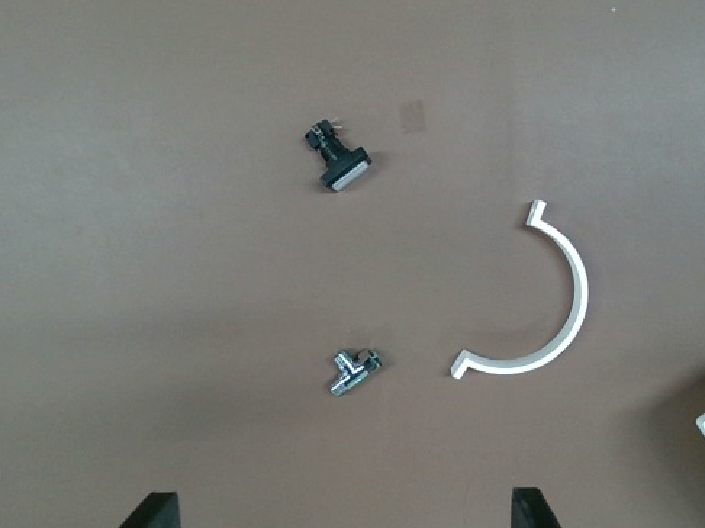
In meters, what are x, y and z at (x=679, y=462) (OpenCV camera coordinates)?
(0.344, 0.208, 0.560)

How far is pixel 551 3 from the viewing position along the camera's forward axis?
532 millimetres

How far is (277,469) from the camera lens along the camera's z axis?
1.976 feet

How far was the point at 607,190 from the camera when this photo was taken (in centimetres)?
54.2

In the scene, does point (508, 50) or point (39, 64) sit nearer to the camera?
point (508, 50)

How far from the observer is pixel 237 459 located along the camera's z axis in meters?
0.606

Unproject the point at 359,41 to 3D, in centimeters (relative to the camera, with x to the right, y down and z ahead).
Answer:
(0.7, -21.5, 55.2)

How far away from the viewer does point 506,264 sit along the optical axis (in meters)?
0.558

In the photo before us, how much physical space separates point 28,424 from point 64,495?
0.292ft

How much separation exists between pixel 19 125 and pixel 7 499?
0.409m

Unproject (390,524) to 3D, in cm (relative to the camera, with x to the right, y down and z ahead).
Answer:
(4.2, 28.4, 59.6)

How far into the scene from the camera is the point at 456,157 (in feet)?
1.816

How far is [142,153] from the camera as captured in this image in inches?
22.97

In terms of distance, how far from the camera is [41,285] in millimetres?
608

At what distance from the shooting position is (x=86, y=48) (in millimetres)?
579

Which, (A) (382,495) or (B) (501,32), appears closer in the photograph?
(B) (501,32)

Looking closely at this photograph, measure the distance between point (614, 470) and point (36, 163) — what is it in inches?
26.76

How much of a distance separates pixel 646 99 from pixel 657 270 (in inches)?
6.58

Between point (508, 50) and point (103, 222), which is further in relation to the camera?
point (103, 222)

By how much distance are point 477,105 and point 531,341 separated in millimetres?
242

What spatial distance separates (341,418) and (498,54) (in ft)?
1.306
